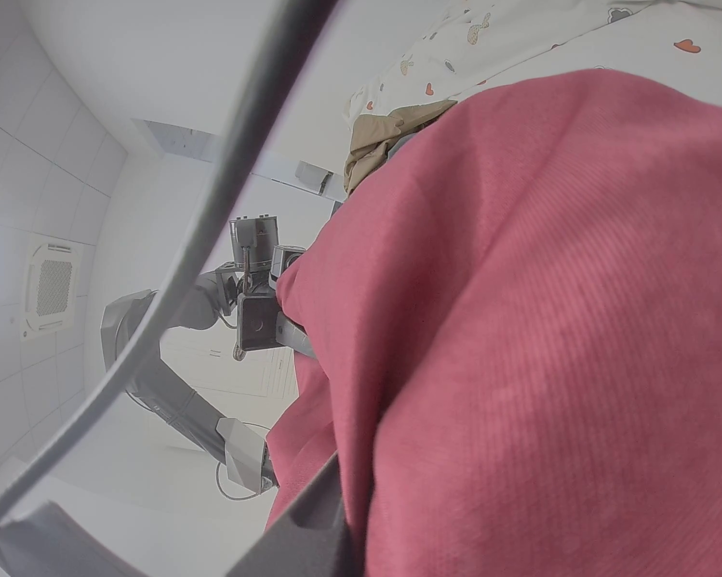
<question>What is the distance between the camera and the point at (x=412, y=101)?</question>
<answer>0.73 m</answer>
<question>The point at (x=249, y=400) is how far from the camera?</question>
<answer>2.48 m</answer>
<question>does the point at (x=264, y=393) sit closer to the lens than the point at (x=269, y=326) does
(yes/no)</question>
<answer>no</answer>
